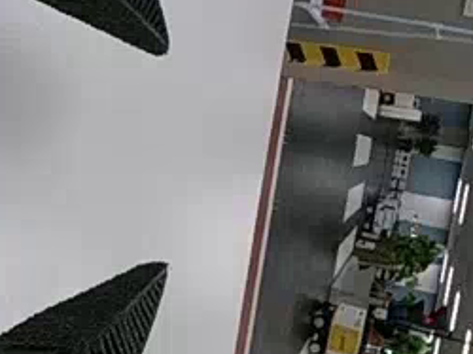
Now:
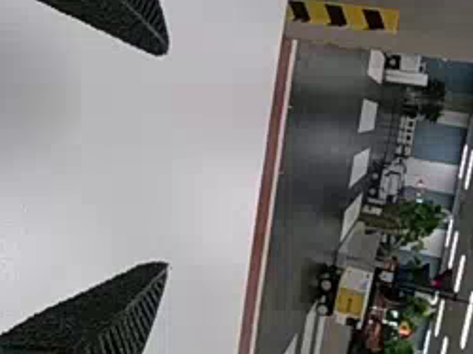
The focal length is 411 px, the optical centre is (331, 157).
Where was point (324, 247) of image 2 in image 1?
[317, 282]
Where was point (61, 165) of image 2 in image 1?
[68, 227]
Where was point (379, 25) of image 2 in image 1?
[372, 67]
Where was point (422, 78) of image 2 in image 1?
[416, 114]
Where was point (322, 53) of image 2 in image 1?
[317, 91]
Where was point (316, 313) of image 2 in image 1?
[308, 351]
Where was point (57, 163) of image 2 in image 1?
[65, 225]
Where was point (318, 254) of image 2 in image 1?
[311, 290]
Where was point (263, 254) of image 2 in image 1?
[255, 290]
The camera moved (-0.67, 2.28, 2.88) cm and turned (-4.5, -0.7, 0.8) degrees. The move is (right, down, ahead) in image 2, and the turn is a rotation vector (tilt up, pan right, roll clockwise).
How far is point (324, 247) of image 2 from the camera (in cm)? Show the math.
In image 1: (317, 282)
Lens distortion: small
With the camera's turn undone = (317, 282) rotated by (4.5, 0.7, -0.8) degrees = (324, 248)
Disparity in y = 248 - 247 = 1 px, too small to triangulate
Depth: about 567.3 cm
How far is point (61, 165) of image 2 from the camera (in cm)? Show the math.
In image 1: (68, 227)
Lens distortion: small
With the camera's turn undone = (68, 227) rotated by (4.5, 0.7, -0.8) degrees = (78, 197)
Disparity in y = 197 - 165 = 32 px
Pixels from centre = 197 - 157 = 40 px
Depth = (focal length * move down - pixels from centre * move ahead) / disparity = (411 * 2.28 - 40 * 2.88) / 32 = (937.08 - 115.2) / 32 = 821.88 / 32 = 25.7 cm
